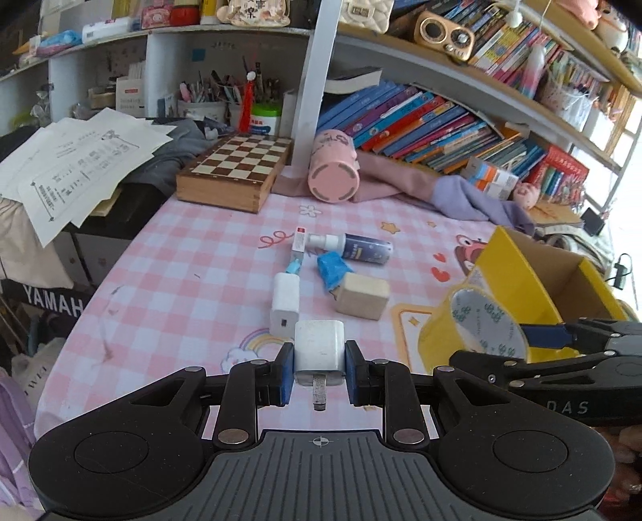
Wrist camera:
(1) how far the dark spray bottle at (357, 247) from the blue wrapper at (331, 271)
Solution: Approximately 5.7 centimetres.
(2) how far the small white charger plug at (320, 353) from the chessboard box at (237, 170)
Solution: Approximately 41.3 centimetres.
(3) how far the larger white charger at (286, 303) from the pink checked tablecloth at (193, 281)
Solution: Approximately 13.2 centimetres.
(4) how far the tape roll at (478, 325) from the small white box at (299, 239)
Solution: Approximately 24.0 centimetres.
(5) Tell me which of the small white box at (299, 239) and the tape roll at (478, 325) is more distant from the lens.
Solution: The small white box.
